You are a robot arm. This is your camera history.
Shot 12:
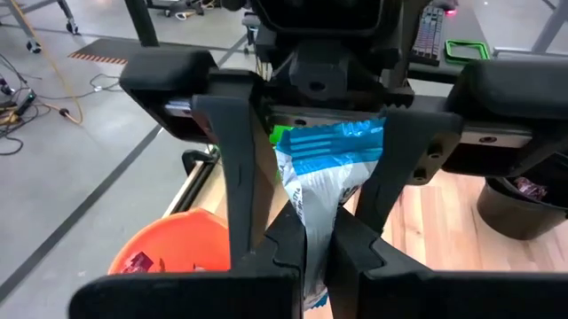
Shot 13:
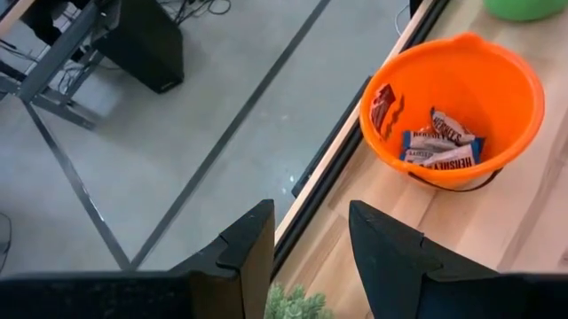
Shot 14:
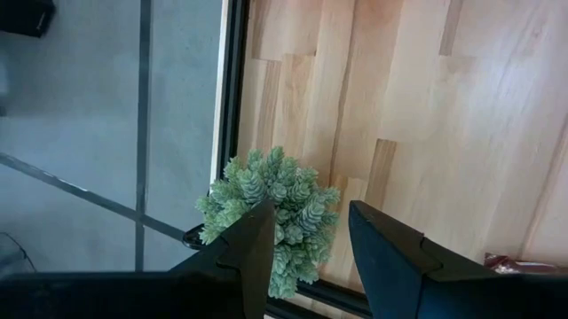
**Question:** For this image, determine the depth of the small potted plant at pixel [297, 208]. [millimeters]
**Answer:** 281

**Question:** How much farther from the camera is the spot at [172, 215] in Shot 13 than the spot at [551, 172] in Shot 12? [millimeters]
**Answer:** 1195

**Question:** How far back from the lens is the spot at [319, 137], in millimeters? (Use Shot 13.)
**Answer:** 1472

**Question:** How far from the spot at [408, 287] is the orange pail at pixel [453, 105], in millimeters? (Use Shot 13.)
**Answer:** 387

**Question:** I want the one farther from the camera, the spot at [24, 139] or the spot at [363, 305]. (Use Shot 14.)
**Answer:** spot at [24, 139]

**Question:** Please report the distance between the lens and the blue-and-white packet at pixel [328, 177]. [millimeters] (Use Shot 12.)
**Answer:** 82

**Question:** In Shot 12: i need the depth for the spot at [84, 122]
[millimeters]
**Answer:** 2164

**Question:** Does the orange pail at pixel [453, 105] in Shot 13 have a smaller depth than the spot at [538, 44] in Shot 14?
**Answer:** no

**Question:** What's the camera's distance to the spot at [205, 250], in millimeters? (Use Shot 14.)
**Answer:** 67

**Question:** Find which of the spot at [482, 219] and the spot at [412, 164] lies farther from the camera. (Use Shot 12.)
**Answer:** spot at [482, 219]

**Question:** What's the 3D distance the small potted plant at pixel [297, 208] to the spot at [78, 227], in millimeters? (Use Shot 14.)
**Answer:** 2319

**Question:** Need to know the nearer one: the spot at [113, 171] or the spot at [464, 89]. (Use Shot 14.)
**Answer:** spot at [464, 89]

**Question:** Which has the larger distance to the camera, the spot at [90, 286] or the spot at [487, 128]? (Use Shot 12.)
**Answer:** spot at [487, 128]

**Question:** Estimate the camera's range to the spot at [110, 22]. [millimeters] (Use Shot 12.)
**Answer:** 3588

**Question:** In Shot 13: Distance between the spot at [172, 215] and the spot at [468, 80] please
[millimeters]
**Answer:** 1678

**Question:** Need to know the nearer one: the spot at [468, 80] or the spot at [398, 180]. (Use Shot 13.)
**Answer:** spot at [468, 80]

